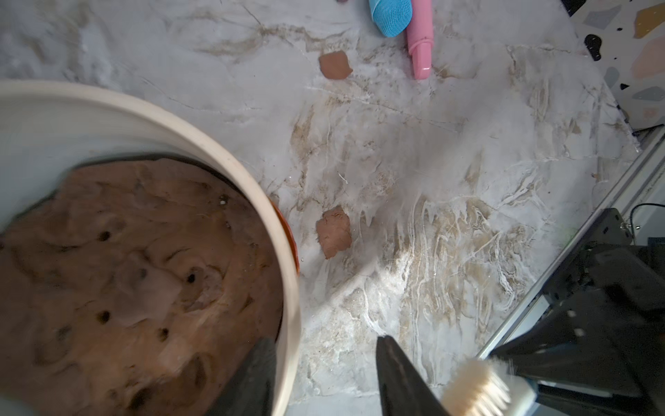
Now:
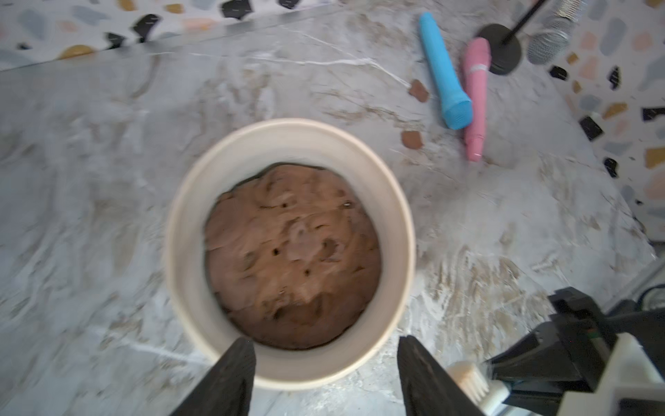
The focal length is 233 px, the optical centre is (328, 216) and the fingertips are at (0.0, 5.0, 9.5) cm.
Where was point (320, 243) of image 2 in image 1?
[179, 281]
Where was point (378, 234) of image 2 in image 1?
[271, 239]
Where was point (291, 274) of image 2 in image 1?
[136, 344]
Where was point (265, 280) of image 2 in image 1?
[95, 367]
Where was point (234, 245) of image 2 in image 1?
[22, 330]
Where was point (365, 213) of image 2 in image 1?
[253, 209]
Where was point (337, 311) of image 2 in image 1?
[223, 377]
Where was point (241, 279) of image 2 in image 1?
[54, 375]
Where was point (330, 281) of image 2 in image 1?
[205, 335]
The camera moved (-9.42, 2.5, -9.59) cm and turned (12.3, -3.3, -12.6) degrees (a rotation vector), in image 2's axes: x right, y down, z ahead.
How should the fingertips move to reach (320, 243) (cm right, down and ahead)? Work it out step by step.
Same point in image 1: (179, 281)
Lens distortion: small
Without the rotation = (179, 281) rotated by (-12.3, 3.3, 12.6) degrees = (171, 300)
Parallax in x = 171 - 320 = -149 px
Pixels from centre = 171 - 328 = -157 px
Depth = (focal length * move right - pixels from centre * move ahead) / parallax = (233 * (-9.42) - (-157) * (-9.59)) / (-149) = (-2194.86 - 1505.63) / (-149) = -3700.49 / (-149) = 24.8 cm
Right of the camera = (x - centre x) * depth / focal length = (320 - 328) * 24.8 / 233 = -0.9 cm
Down from the camera = (y - centre y) * depth / focal length = (243 - 216) * 24.8 / 233 = 2.9 cm
Offset = (right, down, depth) - fingertips = (-0.9, 2.9, 24.8) - (0.0, 5.0, 9.5) = (-0.9, -2.1, 15.3) cm
Between the fingers? no
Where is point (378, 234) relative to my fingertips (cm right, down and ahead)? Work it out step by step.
Same point in image 1: (271, 239)
Lens distortion: small
Without the rotation = (271, 239) rotated by (-12.3, 3.3, 12.6) degrees = (274, 278)
Parallax in x = 274 - 378 = -104 px
Pixels from centre = 274 - 328 = -54 px
Depth = (focal length * move right - pixels from centre * move ahead) / parallax = (233 * (-9.42) - (-54) * (-9.59)) / (-104) = (-2194.86 - 517.86) / (-104) = -2712.72 / (-104) = 26.1 cm
Right of the camera = (x - centre x) * depth / focal length = (378 - 328) * 26.1 / 233 = 5.6 cm
Down from the camera = (y - centre y) * depth / focal length = (234 - 216) * 26.1 / 233 = 2.0 cm
Offset = (right, down, depth) - fingertips = (5.6, 2.0, 26.1) - (0.0, 5.0, 9.5) = (5.6, -3.0, 16.6) cm
Between the fingers? no
